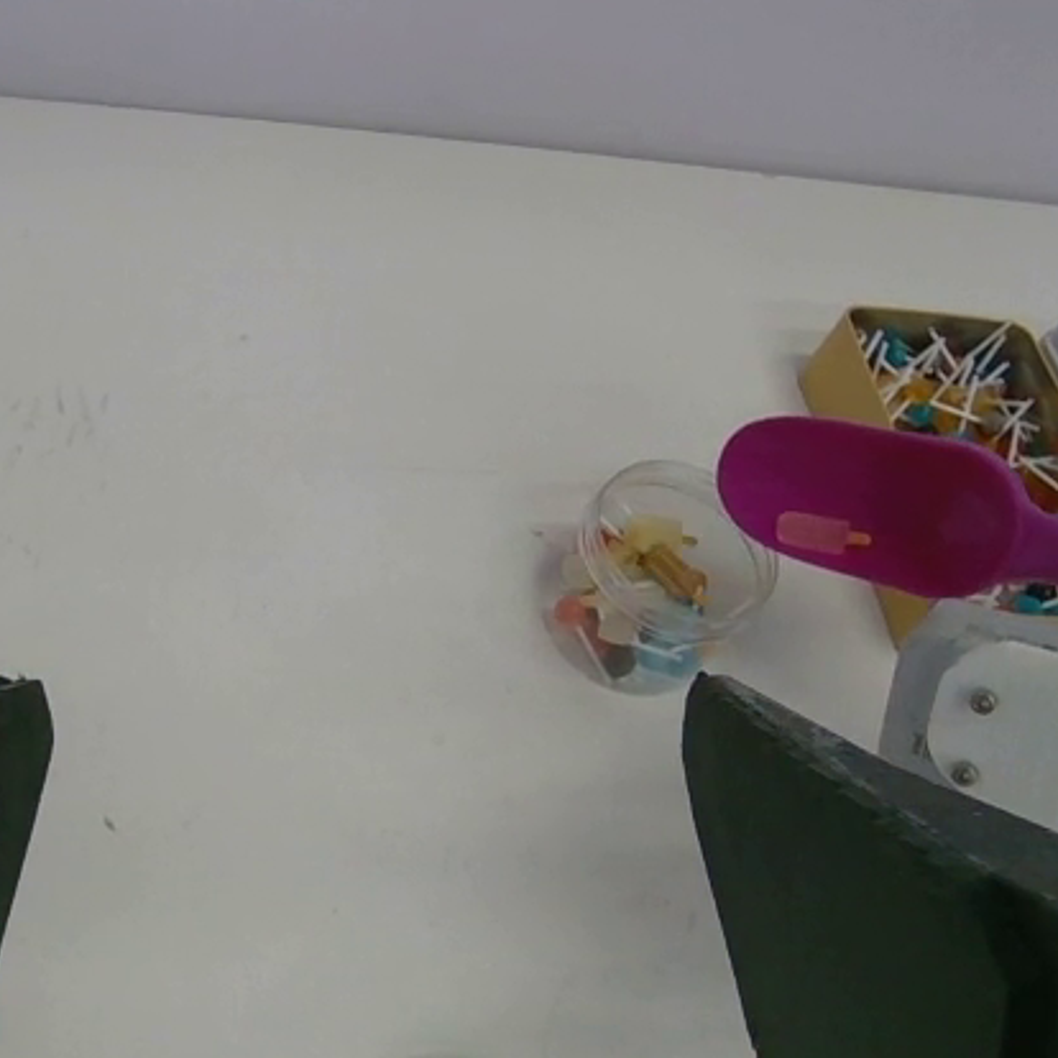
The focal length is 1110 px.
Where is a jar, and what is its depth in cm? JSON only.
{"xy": [660, 586], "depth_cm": 45.3}
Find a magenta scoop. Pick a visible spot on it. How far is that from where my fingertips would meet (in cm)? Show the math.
Where the fingertips would meet: at (359, 702), depth ≈ 14.9 cm
Magenta scoop: at (900, 509), depth ≈ 41.4 cm
Ahead = object depth - fingertip depth = 41.4 - 14.9 = 26.5 cm
Right of the fingertips ≈ 20.0 cm
Down from the fingertips ≈ -3.9 cm
Straight-line distance = sqrt(ahead^2 + right^2 + down^2) = sqrt(26.5^2 + 20.0^2 + (-3.9)^2) = 33.4 cm
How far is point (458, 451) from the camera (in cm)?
54.7
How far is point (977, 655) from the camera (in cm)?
24.7
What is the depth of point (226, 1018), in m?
0.386
